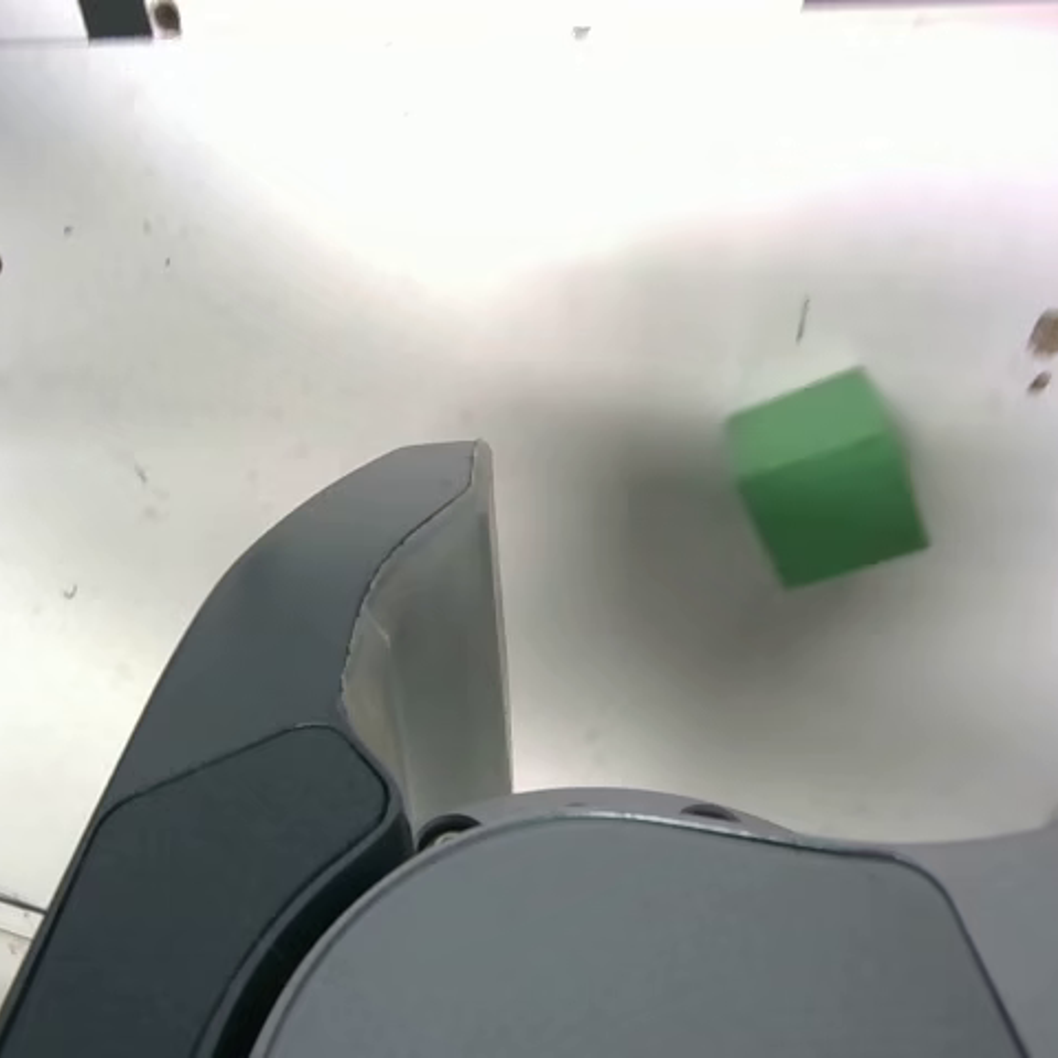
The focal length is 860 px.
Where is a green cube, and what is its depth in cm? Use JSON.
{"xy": [818, 452], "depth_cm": 21.7}
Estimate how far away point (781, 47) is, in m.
0.206
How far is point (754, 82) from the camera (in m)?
0.211
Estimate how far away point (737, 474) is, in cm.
22.6
